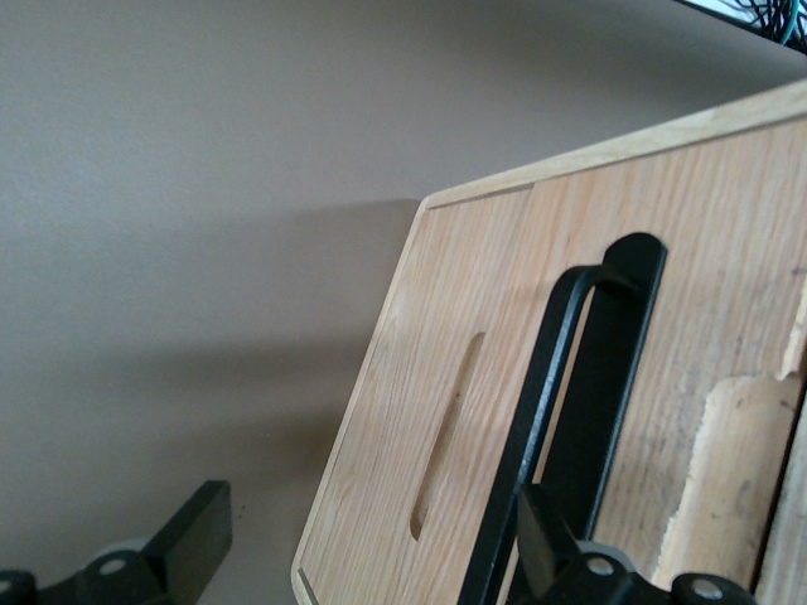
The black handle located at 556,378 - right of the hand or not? Yes.
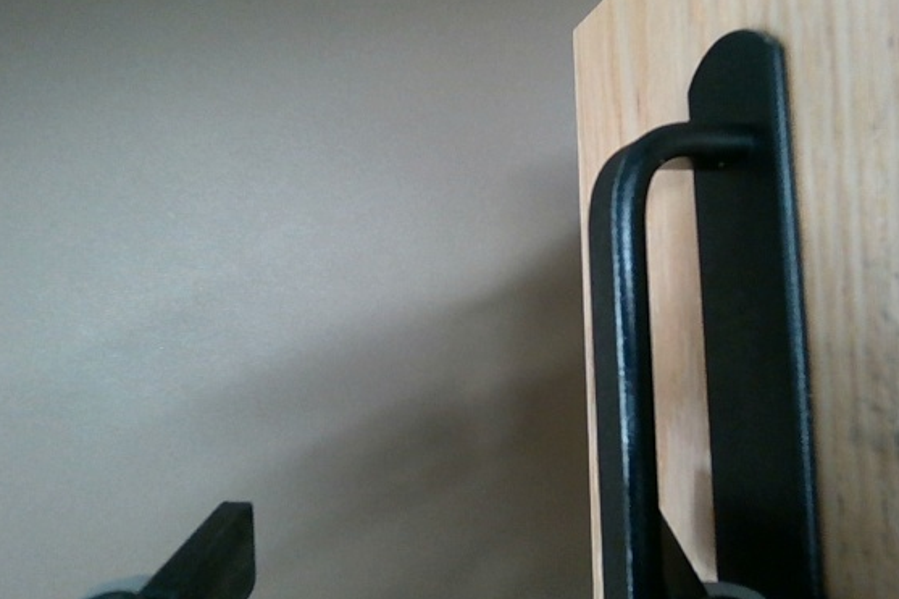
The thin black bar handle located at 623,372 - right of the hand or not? Yes.
